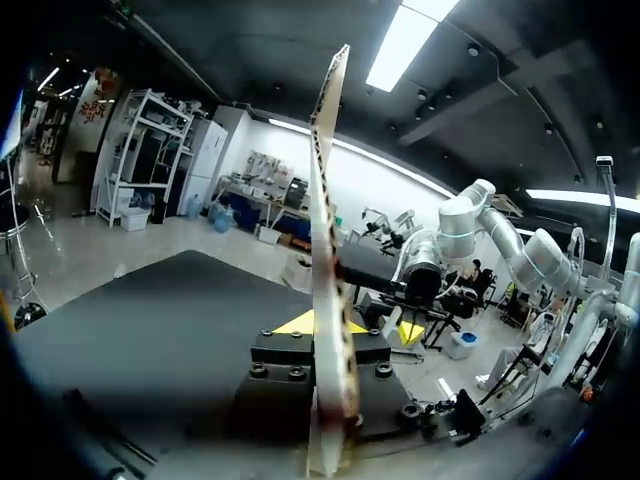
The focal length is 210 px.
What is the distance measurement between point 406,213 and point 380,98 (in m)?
2.417

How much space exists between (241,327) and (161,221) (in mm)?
3265

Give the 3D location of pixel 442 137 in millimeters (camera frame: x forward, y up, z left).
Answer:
(3520, 2010, -2493)

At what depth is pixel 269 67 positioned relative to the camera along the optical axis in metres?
2.960

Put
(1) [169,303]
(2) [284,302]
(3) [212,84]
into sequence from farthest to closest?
(3) [212,84] → (2) [284,302] → (1) [169,303]

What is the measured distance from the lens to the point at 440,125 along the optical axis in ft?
8.724

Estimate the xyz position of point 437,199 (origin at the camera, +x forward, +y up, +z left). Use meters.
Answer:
(5.078, 0.955, -3.139)

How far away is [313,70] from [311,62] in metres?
0.238

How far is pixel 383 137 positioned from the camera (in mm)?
4380

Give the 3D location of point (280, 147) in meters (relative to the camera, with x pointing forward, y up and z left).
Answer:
(4.777, 2.125, 1.008)

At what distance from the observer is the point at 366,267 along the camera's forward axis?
4.746 feet

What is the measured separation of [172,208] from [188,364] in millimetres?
3849

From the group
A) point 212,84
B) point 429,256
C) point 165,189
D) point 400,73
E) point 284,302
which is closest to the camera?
point 429,256

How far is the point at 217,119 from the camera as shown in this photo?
4048 mm

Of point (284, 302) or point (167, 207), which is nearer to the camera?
point (284, 302)

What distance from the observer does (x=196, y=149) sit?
3.173 meters

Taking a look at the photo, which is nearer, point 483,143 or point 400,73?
point 400,73

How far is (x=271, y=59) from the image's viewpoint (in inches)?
105.27

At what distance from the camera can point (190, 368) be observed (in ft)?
0.803

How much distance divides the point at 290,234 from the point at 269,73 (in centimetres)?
342.5

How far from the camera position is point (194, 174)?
10.850ft

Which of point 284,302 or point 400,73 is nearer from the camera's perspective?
point 284,302

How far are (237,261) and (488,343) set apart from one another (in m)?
4.263
